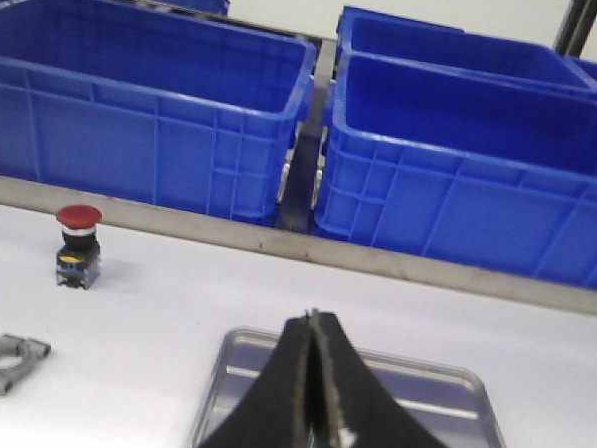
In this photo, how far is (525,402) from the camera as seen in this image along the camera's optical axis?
1.498ft

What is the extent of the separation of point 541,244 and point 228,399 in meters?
0.401

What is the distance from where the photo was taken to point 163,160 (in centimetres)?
56.5

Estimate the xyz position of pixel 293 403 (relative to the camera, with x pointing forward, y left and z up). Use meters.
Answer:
(0.078, 0.001, -0.028)

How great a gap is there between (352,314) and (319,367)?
1.466 ft

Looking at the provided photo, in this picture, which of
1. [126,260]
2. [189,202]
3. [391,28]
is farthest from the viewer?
[391,28]

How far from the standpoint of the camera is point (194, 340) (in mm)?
450

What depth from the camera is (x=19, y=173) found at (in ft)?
1.954

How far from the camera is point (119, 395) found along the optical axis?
382mm

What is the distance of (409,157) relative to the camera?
0.528 metres

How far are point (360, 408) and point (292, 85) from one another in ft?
2.540

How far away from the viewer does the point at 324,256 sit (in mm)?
604

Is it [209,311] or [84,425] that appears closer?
[84,425]

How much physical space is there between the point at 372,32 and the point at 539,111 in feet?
1.350

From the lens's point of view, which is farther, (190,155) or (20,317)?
(190,155)

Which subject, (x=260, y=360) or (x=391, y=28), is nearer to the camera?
(x=260, y=360)

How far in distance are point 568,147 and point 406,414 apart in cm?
87.0

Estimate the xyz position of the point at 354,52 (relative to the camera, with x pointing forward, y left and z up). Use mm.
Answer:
(775, -88, 270)

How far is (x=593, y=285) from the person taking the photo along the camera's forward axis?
1.974 feet

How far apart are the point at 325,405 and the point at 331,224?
20.33 inches

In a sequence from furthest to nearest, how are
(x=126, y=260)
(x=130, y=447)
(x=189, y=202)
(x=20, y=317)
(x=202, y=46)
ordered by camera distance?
1. (x=202, y=46)
2. (x=189, y=202)
3. (x=126, y=260)
4. (x=20, y=317)
5. (x=130, y=447)

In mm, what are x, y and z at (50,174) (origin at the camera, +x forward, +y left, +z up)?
(593, 295, 59)

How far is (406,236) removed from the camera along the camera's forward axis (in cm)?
59.1
